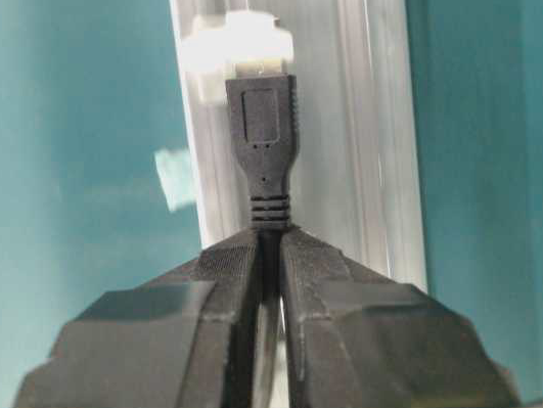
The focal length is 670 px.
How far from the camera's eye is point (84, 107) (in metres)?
0.193

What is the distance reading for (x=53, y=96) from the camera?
192 mm

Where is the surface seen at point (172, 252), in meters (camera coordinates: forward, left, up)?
(0.202, 0.030, -0.015)

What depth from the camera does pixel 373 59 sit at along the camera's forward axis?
7.08 inches

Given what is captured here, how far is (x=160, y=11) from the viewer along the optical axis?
19.1 centimetres

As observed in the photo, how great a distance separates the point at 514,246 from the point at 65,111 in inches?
5.67

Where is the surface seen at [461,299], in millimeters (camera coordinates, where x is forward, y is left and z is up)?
(212, -61, -31)

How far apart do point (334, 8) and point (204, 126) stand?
4.7 centimetres

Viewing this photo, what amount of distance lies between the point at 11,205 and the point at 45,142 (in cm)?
2.1

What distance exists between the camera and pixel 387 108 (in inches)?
7.17

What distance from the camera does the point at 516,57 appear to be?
0.203 m

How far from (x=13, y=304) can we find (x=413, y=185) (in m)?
0.123

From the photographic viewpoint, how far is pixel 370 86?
0.593 feet

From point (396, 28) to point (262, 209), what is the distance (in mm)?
66

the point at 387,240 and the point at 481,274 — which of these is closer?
the point at 387,240

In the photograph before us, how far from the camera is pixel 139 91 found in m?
0.194

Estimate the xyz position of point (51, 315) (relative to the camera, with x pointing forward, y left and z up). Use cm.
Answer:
(20.1, 6.7, -3.4)

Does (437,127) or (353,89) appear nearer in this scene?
(353,89)

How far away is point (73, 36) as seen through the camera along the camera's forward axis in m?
0.190

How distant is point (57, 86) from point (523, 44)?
0.139 metres
